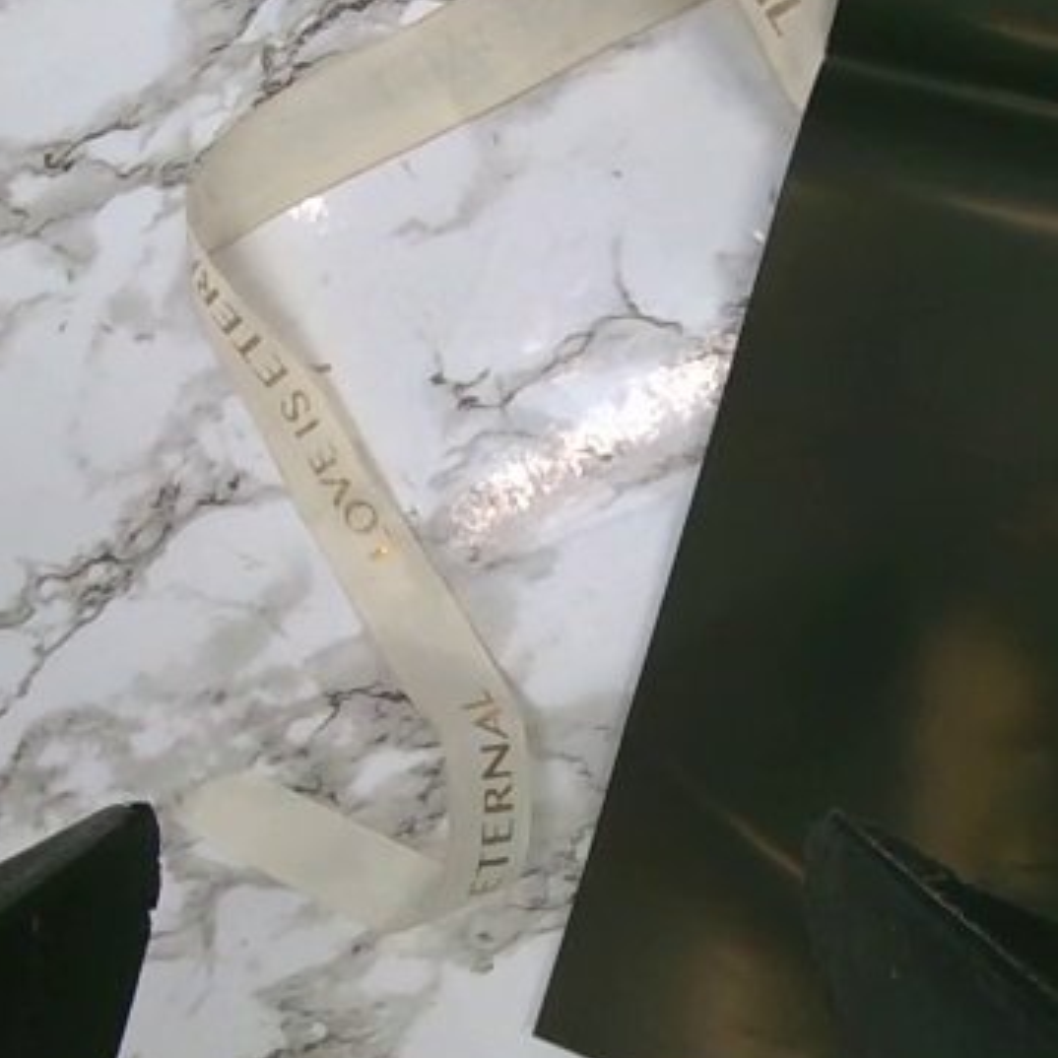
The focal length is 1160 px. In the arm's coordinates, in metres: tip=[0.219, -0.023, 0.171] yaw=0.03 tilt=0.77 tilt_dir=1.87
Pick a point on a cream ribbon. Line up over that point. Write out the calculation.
Cream ribbon: at (539, 19)
Where the gripper would land: (656, 673)
Offset right in the picture ≈ -0.028 m
Offset up in the picture ≈ 0.160 m
Picture right, in the arm's axes = (cos(yaw), sin(yaw)) = (cos(0.03), sin(0.03)) = (1.000, 0.030)
Picture up, in the arm's axes = (-sin(yaw), cos(yaw)) = (-0.030, 1.000)
Move = offset right * picture right + offset up * picture up = -0.028 * (1.000, 0.030) + 0.160 * (-0.030, 1.000) = (-0.033, 0.159) m
New position = tip + move = (0.219, -0.023) + (-0.033, 0.159) = (0.186, 0.136) m
Length of the move = sqrt((-0.033)^2 + 0.159^2) = 0.162 m
Lined up already (within 0.02 m)? 0.162 >= 0.02, so no
